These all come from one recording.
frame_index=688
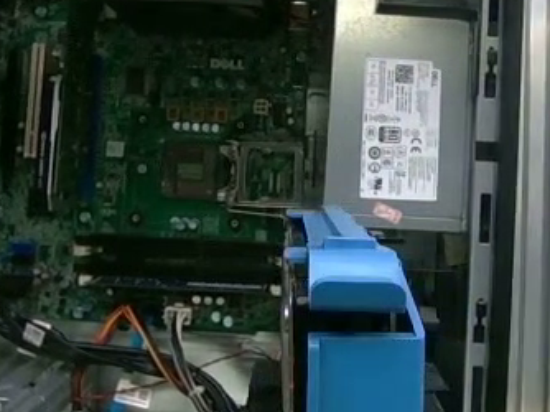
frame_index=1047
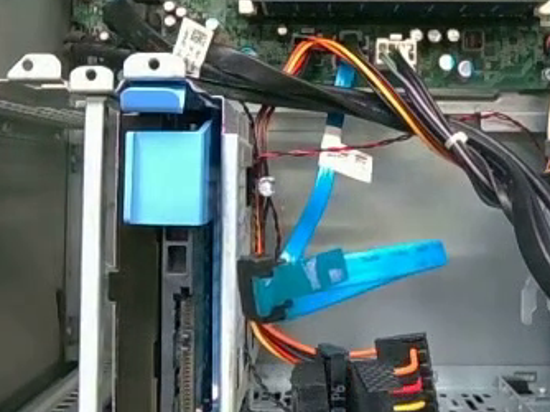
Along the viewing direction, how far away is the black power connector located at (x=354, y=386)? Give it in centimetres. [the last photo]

roughly 15.3 cm

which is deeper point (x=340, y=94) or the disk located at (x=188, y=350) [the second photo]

point (x=340, y=94)

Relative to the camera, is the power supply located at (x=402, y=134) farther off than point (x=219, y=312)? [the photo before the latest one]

no

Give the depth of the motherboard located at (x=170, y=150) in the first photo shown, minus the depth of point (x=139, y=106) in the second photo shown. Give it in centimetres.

31.9 cm

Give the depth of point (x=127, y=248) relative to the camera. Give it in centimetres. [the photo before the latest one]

roughly 49.7 cm

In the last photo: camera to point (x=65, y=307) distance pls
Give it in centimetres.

roughly 34.2 cm

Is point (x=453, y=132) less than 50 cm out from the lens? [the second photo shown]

yes

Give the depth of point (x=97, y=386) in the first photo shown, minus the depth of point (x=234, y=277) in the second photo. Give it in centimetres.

26.0 cm

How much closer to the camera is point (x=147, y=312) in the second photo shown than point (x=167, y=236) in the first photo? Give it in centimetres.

31.1 cm

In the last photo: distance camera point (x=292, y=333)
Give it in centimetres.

roughly 34.2 cm

